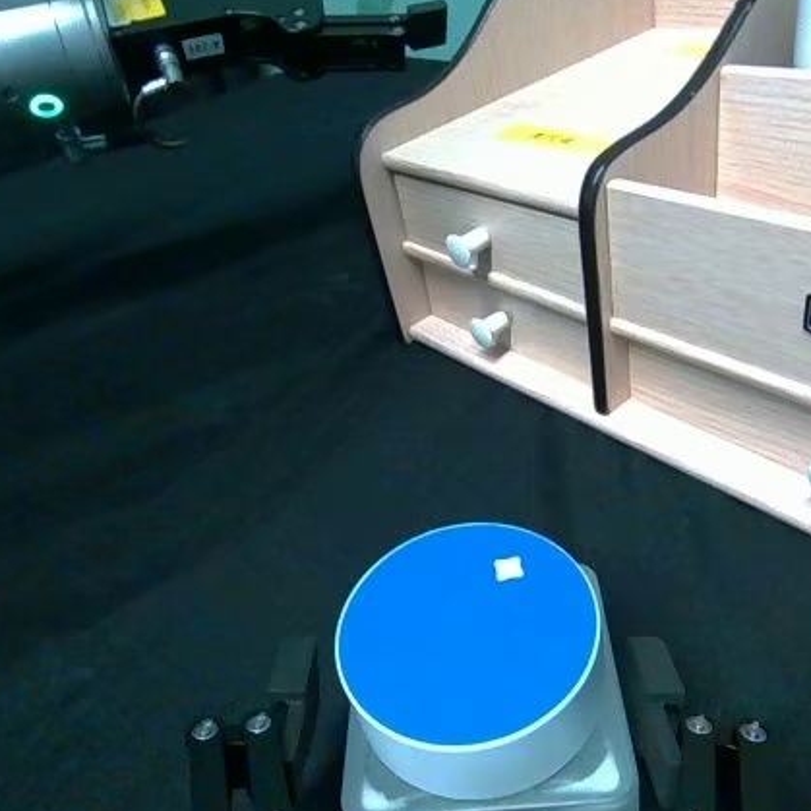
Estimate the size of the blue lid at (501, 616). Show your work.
True size ≈ 5.2 cm
Opposite edges: (349, 693), (586, 574)
Size in the image = √((586 - 349)² + (693 - 574)²) = 265 px
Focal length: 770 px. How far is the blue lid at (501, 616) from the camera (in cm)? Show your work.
Depth = focal length · true size / size in the image = 770 · 5.2 / 265 = 15.1 cm
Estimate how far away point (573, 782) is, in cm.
14.6
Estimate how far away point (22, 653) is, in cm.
24.6
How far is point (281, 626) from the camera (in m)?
0.23
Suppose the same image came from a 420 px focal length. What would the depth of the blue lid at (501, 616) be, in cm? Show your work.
Depth = focal length · true size / size in the image = 420 · 5.2 / 265 = 8.2 cm
